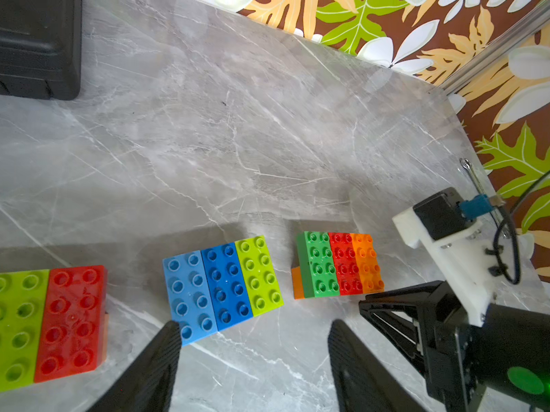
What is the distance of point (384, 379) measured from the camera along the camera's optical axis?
0.225ft

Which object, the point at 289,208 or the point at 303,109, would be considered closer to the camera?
the point at 289,208

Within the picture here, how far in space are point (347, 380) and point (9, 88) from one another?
1.068 ft

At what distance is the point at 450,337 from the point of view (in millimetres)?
176

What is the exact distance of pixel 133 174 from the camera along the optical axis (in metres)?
0.229

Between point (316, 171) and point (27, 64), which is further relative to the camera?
point (316, 171)

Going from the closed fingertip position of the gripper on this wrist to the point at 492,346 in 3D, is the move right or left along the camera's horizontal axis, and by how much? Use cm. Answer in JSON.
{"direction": "right", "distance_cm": 16.0}

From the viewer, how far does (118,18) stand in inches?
11.28

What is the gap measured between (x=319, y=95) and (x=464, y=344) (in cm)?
37.6

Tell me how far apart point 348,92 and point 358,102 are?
0.027m

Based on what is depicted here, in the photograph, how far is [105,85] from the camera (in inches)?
9.75

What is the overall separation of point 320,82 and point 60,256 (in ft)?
1.477

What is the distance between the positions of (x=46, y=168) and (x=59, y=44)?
102 millimetres

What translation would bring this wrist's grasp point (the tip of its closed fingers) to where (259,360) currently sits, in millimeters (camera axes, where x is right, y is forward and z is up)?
(-7, 130, -91)

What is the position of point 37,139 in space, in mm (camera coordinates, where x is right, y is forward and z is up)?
(-226, 199, 59)

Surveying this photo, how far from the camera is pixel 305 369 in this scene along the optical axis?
0.798 ft

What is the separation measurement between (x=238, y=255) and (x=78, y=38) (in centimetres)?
27.2

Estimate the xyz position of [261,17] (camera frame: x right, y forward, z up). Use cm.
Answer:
(-2.9, 45.2, 34.9)

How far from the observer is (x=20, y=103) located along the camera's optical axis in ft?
0.663

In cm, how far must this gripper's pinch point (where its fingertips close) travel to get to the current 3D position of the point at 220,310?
10.3

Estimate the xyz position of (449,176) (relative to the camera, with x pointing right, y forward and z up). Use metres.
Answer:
(0.364, 0.523, 0.059)

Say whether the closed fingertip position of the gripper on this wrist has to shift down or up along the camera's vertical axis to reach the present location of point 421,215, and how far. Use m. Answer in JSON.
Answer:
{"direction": "up", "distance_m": 0.042}

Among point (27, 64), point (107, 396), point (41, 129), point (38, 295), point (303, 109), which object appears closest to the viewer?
point (107, 396)

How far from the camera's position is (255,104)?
1.127 feet

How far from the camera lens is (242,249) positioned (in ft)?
0.695

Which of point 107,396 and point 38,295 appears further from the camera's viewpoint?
point 38,295

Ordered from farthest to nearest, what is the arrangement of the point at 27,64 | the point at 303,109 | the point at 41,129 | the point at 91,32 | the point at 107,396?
the point at 303,109, the point at 91,32, the point at 41,129, the point at 27,64, the point at 107,396
